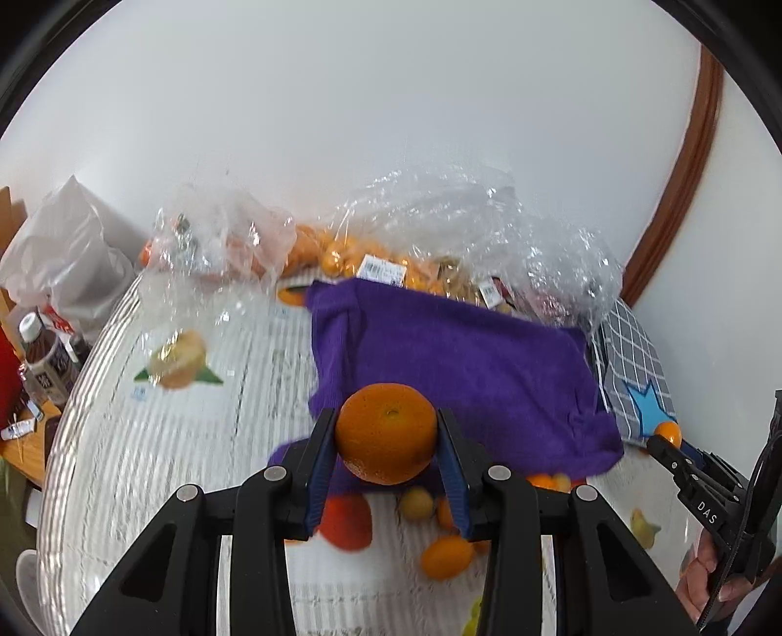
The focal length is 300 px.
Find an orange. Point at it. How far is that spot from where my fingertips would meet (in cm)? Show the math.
Where the fingertips would meet: pixel (385, 418), depth ≈ 13.1 cm
Orange: pixel (386, 433), depth ≈ 10.1 cm
Forward = object depth - fingertip depth = 10.1 - 13.1 = -3.0 cm
Right of the fingertips ≈ 0.0 cm
Down from the fingertips ≈ -0.2 cm
Straight-line distance = √(forward² + right² + down²) = √((-3.0)² + 0.0² + (-0.2)²) = 3.0 cm
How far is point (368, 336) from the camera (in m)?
0.316
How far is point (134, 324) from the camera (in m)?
0.236
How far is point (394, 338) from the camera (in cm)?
32.7
